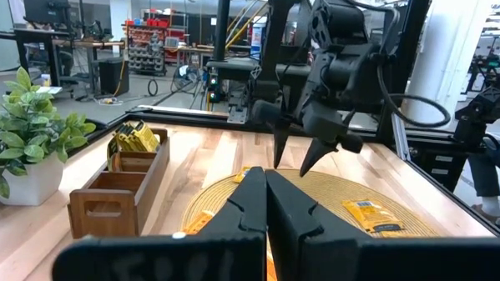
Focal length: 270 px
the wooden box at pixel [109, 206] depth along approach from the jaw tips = 0.18 m
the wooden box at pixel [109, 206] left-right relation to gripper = left
